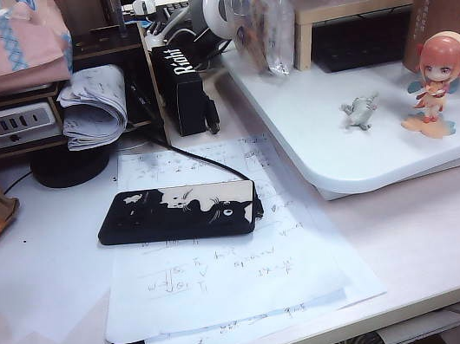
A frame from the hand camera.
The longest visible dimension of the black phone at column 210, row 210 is 16.5cm.
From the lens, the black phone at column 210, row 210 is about 42.2cm away.
